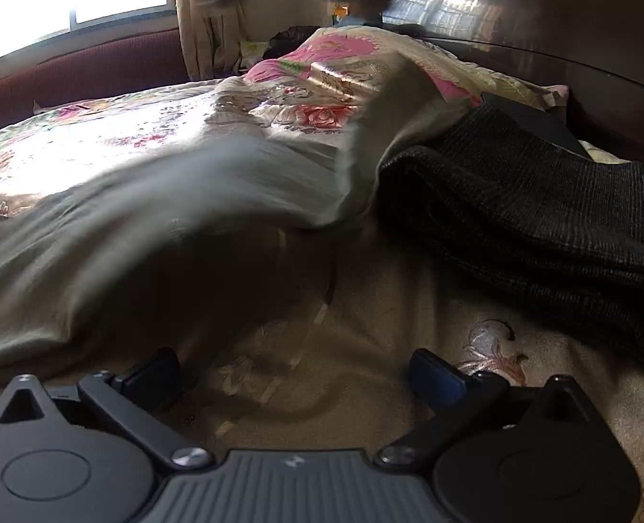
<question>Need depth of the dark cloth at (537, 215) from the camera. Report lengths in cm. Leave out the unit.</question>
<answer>16.9</answer>
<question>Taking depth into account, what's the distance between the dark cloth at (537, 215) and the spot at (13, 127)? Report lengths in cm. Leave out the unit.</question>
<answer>126.3</answer>
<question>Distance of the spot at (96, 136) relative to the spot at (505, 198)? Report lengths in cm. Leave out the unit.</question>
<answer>55.5</answer>
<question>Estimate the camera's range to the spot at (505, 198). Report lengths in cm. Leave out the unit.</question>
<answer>17.4</answer>
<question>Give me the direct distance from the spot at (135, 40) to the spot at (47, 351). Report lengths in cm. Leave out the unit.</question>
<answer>204.6</answer>
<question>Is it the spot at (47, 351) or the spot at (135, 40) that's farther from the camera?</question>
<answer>spot at (135, 40)</answer>
